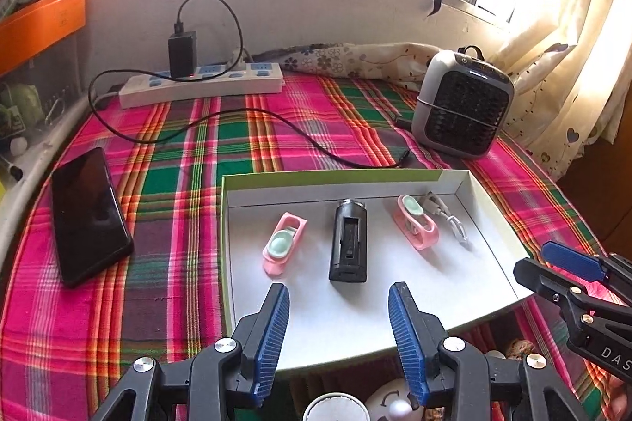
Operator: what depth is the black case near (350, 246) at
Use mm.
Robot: 201 mm
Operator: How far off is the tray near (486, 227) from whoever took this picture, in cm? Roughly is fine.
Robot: 26 cm
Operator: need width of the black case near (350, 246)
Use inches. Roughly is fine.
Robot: 1 in
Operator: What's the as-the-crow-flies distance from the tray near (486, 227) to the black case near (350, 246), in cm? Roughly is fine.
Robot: 15 cm
